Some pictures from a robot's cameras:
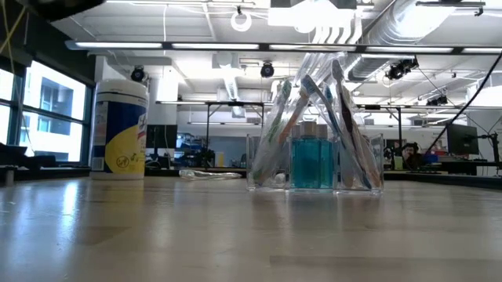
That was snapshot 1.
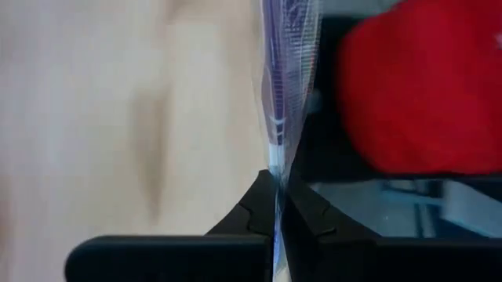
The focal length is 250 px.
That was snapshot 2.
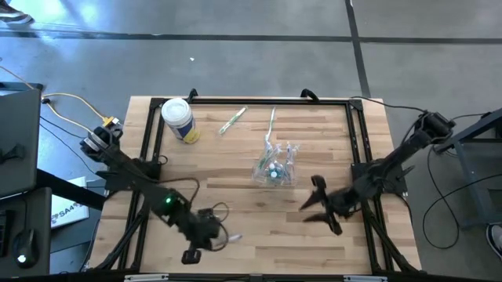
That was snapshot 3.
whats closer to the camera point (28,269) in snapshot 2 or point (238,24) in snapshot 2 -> point (28,269) in snapshot 2
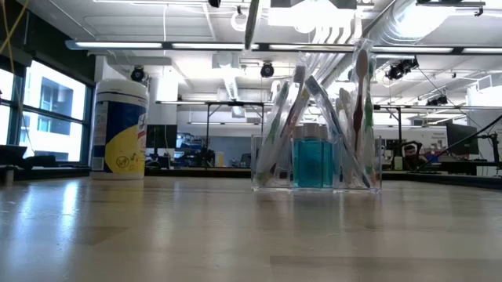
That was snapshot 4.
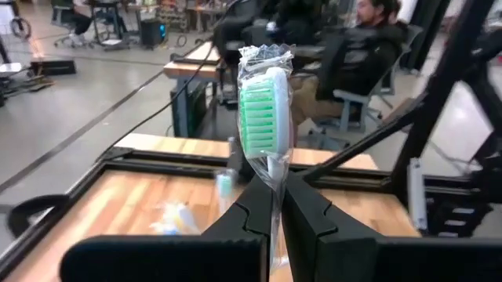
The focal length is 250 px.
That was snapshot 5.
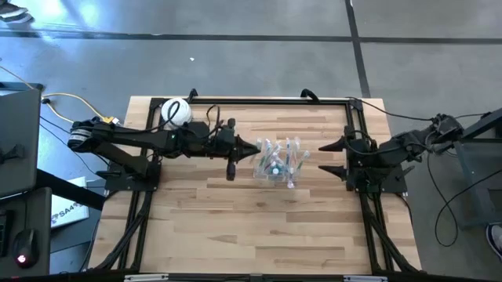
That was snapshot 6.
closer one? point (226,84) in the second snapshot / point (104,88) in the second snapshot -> point (104,88) in the second snapshot
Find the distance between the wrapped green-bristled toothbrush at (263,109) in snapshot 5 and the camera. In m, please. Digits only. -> 0.085
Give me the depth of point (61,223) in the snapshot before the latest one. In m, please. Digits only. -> 0.487
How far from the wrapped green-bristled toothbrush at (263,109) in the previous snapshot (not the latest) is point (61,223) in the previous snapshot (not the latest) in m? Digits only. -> 0.574
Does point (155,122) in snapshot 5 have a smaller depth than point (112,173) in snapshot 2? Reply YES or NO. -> NO
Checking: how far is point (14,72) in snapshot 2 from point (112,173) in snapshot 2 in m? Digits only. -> 0.095
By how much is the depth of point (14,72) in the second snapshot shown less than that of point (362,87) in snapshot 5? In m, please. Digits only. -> 1.720
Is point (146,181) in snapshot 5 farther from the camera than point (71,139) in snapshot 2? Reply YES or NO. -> YES
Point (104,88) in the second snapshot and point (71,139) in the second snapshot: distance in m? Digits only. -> 0.046
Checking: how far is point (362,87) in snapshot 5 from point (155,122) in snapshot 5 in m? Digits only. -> 2.027
